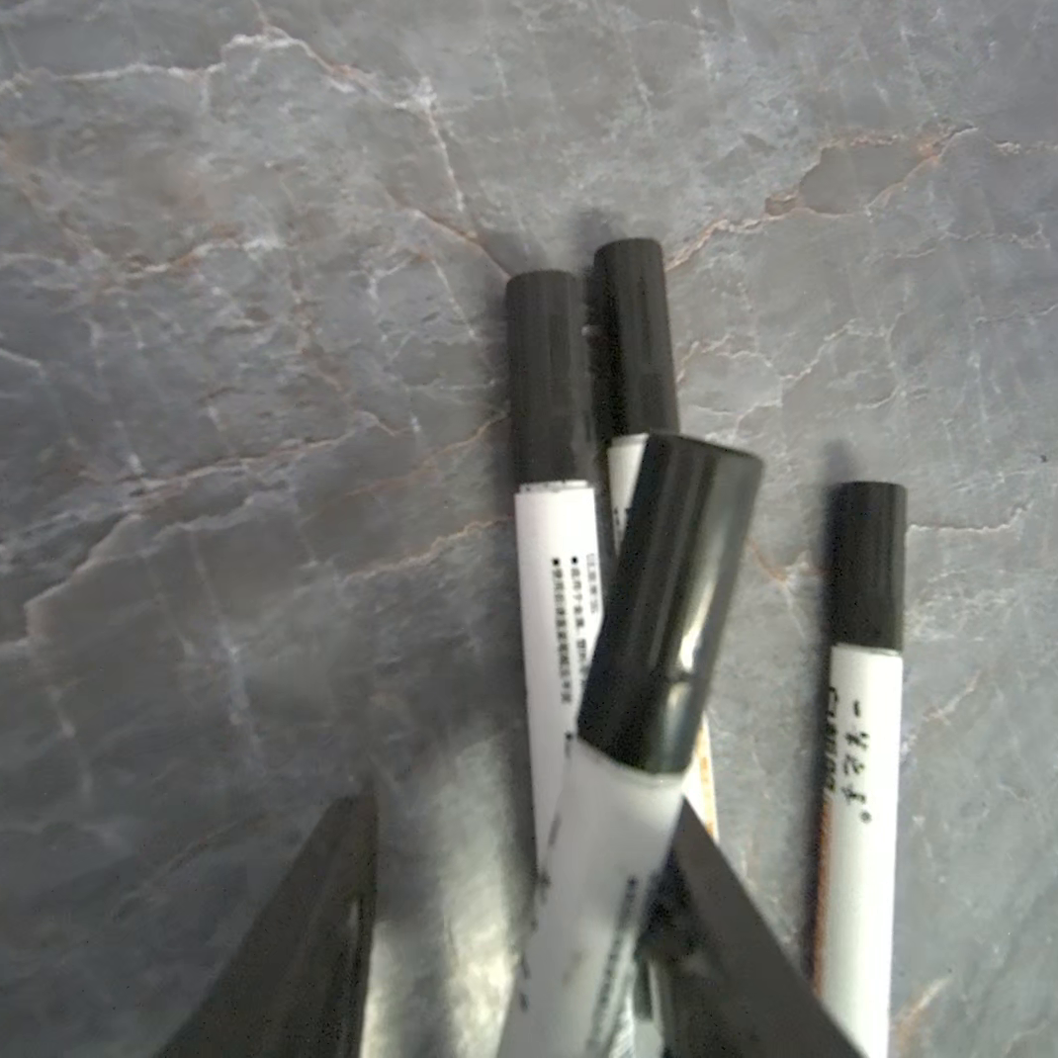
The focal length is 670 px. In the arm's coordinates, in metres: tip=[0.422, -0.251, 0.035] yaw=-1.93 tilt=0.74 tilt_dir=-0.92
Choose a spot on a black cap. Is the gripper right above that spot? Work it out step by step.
Black cap: pixel (638, 718)
Going straight down, the gripper lands at: (491, 841)
Error right in the picture ≈ 0.003 m
Error up in the picture ≈ 0.021 m
Picture right, in the arm's axes = (cos(yaw), sin(yaw)) = (cos(-1.93), sin(-1.93)) = (-0.352, -0.936)
Picture up, in the arm's axes = (-sin(yaw), cos(yaw)) = (0.936, -0.352)
Move = error right · picture right + error up · picture up = 0.003 · (-0.352, -0.936) + 0.021 · (0.936, -0.352) = (0.019, -0.010) m
New position = tip + move = (0.422, -0.251) + (0.019, -0.010) = (0.441, -0.261) m
Distance to move = √(0.019² + (-0.010)²) = 0.021 m
Lined up (within 0.02 m)? 0.021 ≥ 0.02, so no
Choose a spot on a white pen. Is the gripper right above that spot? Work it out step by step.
White pen: pixel (869, 520)
Going straight down, the gripper lands at: (491, 841)
Error right in the picture ≈ 0.094 m
Error up in the picture ≈ 0.045 m
Picture right, in the arm's axes = (cos(yaw), sin(yaw)) = (cos(-1.93), sin(-1.93)) = (-0.352, -0.936)
Picture up, in the arm's axes = (-sin(yaw), cos(yaw)) = (0.936, -0.352)
Move = error right · picture right + error up · picture up = 0.094 · (-0.352, -0.936) + 0.045 · (0.936, -0.352) = (0.009, -0.104) m
New position = tip + move = (0.422, -0.251) + (0.009, -0.104) = (0.431, -0.355) m
Distance to move = √(0.009² + (-0.104)²) = 0.104 m
Lined up (within 0.02 m)? 0.104 ≥ 0.02, so no
